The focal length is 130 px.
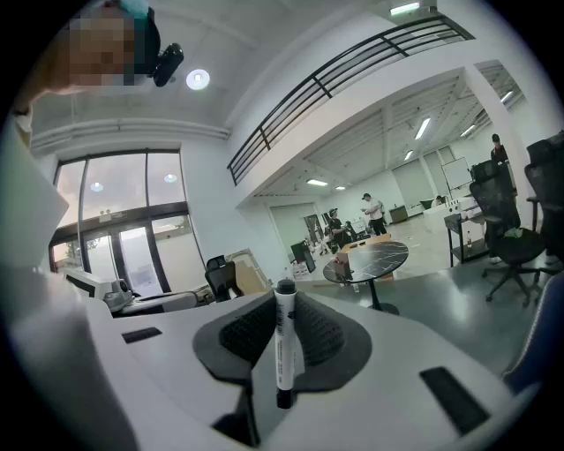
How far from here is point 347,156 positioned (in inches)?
142.80

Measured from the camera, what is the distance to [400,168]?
4.984 meters

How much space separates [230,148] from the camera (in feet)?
13.420

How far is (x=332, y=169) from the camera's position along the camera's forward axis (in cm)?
433.7

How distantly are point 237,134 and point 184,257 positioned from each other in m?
3.946

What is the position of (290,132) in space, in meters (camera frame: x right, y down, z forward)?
(0.160, -1.761, 2.231)

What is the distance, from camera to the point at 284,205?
5627 mm

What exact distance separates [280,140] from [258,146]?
2.887ft

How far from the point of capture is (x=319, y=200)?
7.501m

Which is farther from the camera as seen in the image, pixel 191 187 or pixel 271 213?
pixel 271 213

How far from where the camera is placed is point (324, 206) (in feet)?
25.292

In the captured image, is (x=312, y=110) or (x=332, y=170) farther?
(x=332, y=170)

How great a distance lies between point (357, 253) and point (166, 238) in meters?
3.965

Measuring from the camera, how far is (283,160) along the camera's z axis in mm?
2463

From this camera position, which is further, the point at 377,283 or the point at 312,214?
the point at 312,214

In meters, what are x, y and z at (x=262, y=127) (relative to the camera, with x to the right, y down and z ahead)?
(-0.494, -2.441, 2.874)

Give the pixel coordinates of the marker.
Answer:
(283, 339)

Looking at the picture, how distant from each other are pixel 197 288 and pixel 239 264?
125.1 cm
